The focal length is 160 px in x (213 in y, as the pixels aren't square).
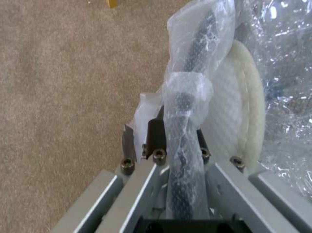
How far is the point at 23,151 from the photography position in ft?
1.161

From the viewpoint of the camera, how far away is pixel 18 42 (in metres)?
0.442

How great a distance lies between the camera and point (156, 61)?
46.7 centimetres

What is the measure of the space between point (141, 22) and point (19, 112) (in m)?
0.386

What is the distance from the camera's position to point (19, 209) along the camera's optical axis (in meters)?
0.318

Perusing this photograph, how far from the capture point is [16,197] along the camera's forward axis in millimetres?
324

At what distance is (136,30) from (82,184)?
367mm

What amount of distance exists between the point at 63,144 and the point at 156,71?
278mm

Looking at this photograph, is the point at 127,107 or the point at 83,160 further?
the point at 127,107

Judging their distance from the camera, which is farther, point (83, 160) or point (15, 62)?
point (15, 62)

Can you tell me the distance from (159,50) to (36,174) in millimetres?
393

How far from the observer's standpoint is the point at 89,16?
0.498 m

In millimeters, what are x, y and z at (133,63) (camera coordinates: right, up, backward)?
(-63, 116, -457)

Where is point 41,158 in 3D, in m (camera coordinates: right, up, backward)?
(-0.258, -0.072, -0.352)

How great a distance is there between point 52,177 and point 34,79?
21.1 cm

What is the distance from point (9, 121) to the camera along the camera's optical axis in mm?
371

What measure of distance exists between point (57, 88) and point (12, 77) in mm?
118

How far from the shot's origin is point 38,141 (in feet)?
1.190

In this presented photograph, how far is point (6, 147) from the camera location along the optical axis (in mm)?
353

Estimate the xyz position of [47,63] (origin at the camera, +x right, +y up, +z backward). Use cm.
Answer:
(-29.8, 11.0, -43.0)

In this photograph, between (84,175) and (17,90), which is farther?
(17,90)
